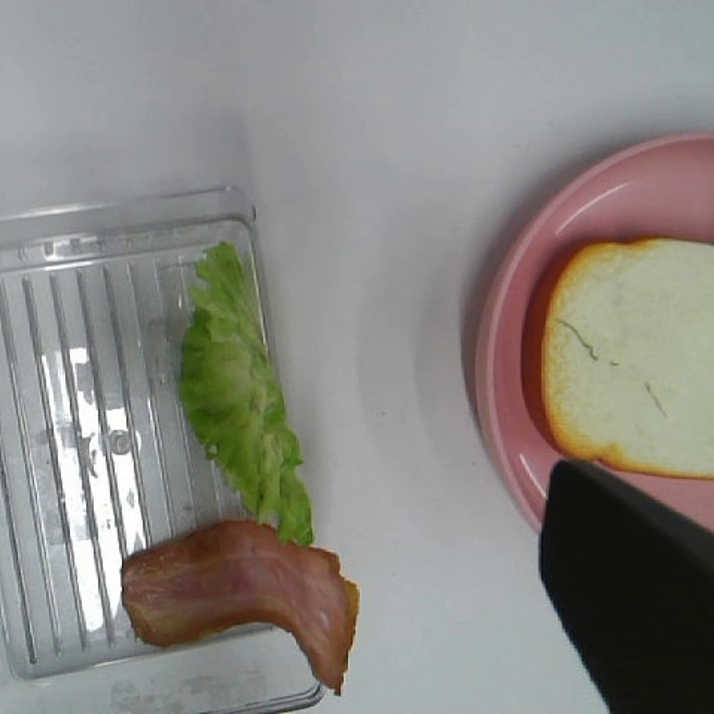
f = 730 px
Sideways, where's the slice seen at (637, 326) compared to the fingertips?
Probably 16.2 cm to the right.

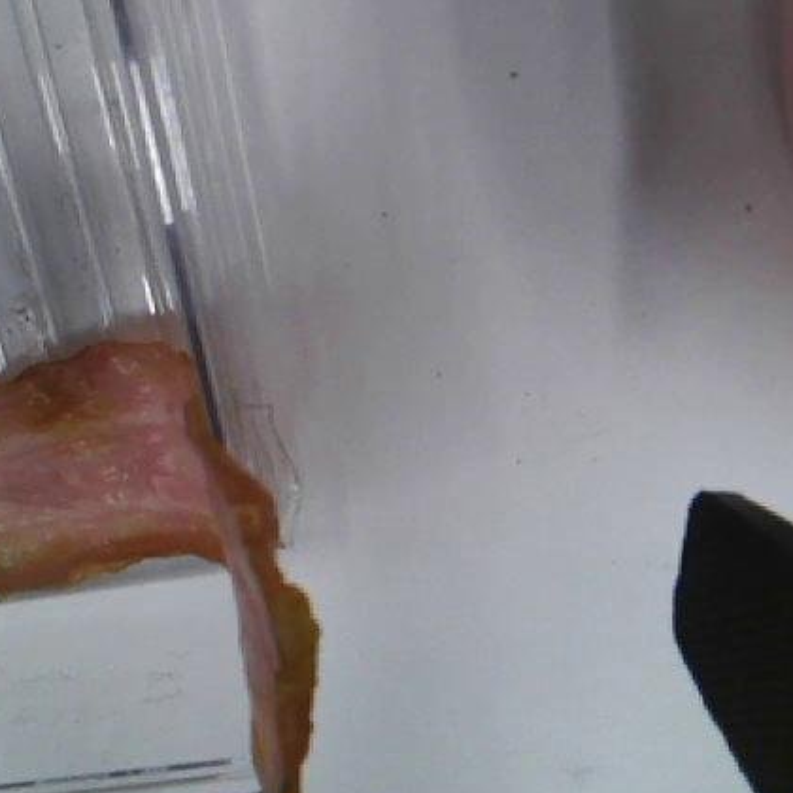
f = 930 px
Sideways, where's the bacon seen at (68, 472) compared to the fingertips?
Probably 4.3 cm to the left.

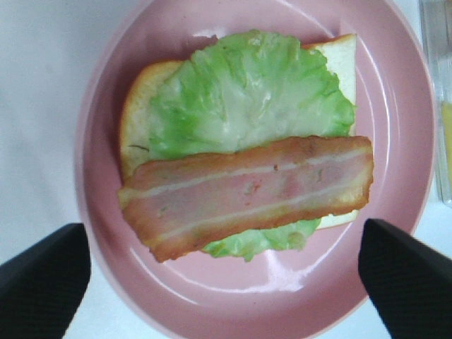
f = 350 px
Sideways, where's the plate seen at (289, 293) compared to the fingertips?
Probably 4.2 cm to the right.

